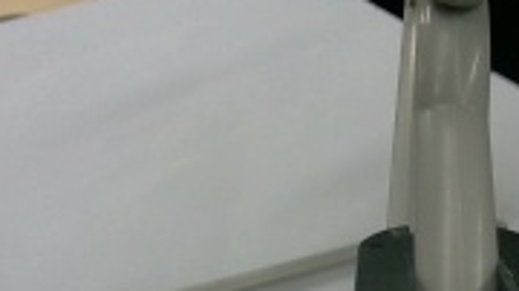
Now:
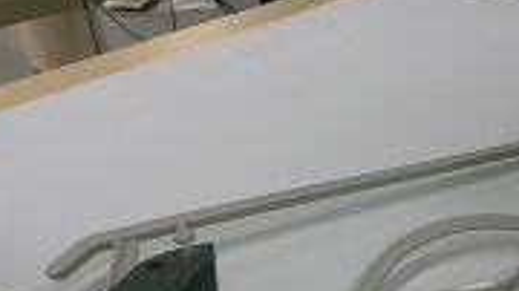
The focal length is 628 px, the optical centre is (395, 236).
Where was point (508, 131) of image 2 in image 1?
[358, 212]
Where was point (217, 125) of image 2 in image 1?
[0, 175]
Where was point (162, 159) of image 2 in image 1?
out of view
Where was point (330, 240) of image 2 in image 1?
out of view
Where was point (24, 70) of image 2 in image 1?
out of view
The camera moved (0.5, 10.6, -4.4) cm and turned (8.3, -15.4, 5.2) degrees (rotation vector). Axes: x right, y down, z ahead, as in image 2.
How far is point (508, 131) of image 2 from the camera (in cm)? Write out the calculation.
Match in image 1: (358, 212)
Lens distortion: small
With the camera's turn undone = (358, 212) rotated by (-8.3, 15.4, -5.2) degrees = (531, 300)
Disparity in y = 300 - 131 = 169 px
Pixels from centre = 300 - 236 = 64 px
Depth = (focal length * move down - pixels from centre * move ahead) / disparity = (628 * 10.6 - 64 * (-4.4)) / 169 = (6656.8 - (-281.6)) / 169 = 6938.4 / 169 = 41.1 cm
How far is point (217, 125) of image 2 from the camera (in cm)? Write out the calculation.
Match in image 1: (0, 175)
Lens distortion: small
With the camera's turn undone = (0, 175) rotated by (-8.3, 15.4, -5.2) degrees = (206, 293)
Disparity in y = 293 - 125 = 168 px
Pixels from centre = 293 - 236 = 57 px
Depth = (focal length * move down - pixels from centre * move ahead) / disparity = (628 * 10.6 - 57 * (-4.4)) / 168 = (6656.8 - (-250.8)) / 168 = 6907.6 / 168 = 41.1 cm
